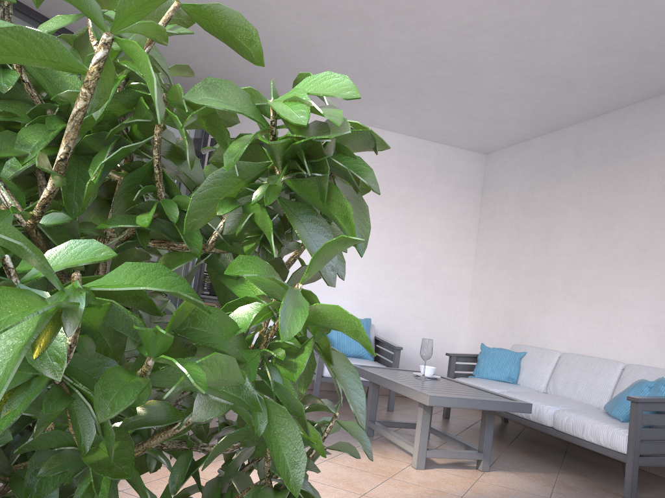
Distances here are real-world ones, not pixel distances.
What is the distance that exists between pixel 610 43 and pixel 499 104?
4.57 ft

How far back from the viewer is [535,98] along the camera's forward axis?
16.4 ft

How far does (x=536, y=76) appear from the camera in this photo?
4.55m

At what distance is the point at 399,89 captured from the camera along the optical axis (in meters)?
5.18

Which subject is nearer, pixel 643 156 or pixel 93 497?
pixel 93 497

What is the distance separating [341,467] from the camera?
3272mm

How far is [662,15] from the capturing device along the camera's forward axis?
349 centimetres

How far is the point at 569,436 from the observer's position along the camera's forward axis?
3862 millimetres

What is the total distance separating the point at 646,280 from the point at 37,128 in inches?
192

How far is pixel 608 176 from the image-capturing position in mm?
4980

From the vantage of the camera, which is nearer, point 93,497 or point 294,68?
point 93,497

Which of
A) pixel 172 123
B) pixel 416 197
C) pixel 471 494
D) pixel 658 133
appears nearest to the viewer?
pixel 172 123

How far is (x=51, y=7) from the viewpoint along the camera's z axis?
4.47 metres

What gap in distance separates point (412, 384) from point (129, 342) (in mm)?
3503

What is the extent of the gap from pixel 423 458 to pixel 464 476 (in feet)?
0.85

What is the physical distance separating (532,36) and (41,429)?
4.28 m

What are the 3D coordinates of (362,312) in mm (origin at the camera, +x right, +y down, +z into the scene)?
(326, 684, 6224)

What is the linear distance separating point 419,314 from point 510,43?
128 inches

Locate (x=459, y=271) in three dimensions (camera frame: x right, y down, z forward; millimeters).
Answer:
(1465, 258, 6645)

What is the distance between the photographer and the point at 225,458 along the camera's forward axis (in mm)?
520

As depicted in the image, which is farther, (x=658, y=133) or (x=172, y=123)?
(x=658, y=133)

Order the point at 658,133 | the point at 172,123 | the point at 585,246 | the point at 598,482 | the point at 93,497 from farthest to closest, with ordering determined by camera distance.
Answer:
1. the point at 585,246
2. the point at 658,133
3. the point at 598,482
4. the point at 172,123
5. the point at 93,497

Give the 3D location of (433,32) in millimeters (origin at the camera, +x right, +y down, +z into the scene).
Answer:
(714, -1532, 4073)
